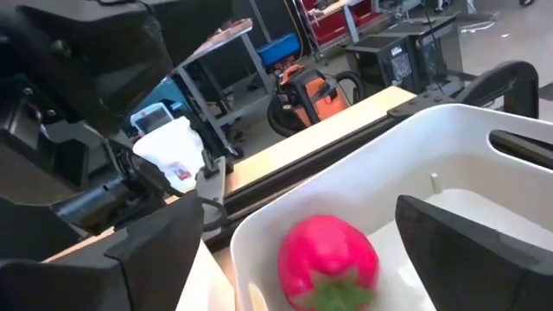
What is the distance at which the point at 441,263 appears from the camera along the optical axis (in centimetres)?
8.3

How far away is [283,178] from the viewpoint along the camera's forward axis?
37.1 centimetres

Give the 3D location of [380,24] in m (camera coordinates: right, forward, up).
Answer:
(1.127, 3.063, 1.450)

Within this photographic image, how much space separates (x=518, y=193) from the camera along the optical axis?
18.4cm

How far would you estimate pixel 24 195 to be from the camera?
93 mm

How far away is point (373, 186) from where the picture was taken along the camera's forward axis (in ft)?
0.737

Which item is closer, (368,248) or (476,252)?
(476,252)

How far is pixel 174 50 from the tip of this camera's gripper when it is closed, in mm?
88

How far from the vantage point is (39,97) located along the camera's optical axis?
0.098m

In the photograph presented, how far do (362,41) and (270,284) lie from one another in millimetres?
2094

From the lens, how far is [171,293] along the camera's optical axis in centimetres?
8.1

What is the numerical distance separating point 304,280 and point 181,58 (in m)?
0.138

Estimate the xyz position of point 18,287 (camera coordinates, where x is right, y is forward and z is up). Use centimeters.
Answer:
(-3.4, 3.6, -1.7)

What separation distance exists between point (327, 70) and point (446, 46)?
1445 millimetres

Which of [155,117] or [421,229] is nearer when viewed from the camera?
[421,229]

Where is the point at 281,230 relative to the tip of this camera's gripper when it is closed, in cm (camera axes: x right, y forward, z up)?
(-0.8, 10.0, -3.7)

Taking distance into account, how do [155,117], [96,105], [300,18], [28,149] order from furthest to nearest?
[300,18] > [155,117] > [96,105] > [28,149]

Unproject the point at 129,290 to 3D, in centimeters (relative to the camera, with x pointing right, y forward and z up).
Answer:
(-3.2, 6.0, -2.9)

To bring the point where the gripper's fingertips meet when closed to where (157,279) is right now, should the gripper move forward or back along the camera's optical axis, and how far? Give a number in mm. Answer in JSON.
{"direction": "back", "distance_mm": 37}

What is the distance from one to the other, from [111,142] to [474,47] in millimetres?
2813

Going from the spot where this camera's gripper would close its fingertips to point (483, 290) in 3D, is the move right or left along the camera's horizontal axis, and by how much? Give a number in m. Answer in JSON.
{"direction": "right", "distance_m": 0.040}

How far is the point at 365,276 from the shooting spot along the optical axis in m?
0.165

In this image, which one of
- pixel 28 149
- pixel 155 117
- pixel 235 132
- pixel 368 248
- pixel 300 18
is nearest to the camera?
pixel 28 149

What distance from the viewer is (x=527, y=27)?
216.6cm

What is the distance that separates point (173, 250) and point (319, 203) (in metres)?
0.147

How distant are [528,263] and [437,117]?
0.172 m

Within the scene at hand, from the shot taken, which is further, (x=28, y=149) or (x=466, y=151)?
(x=466, y=151)
